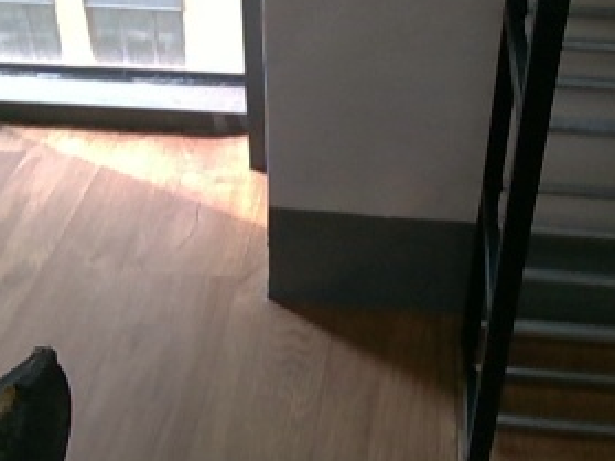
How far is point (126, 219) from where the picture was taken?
1.02 meters

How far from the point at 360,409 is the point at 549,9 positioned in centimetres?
43.5

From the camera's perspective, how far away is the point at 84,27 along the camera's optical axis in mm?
1286

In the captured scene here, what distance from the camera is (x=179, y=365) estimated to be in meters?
0.82

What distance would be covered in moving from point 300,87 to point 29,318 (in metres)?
0.36

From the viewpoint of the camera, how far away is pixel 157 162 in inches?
44.67

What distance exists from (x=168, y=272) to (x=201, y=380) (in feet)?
0.56

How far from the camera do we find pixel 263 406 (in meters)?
0.77

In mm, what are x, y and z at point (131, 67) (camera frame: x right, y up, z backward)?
(-261, 243, -1309)

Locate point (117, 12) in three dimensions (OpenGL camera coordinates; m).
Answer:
(-0.272, 0.315, -1.265)

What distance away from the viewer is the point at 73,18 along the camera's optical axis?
1.28 metres

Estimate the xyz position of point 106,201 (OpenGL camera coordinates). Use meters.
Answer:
(-0.237, 0.035, -1.054)

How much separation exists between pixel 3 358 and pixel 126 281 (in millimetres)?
148

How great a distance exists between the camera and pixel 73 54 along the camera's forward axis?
4.309ft

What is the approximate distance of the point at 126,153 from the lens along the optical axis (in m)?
1.15

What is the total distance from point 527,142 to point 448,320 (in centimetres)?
38.7

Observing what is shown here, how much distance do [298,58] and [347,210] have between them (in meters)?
0.16

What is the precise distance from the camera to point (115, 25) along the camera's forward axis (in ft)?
4.19
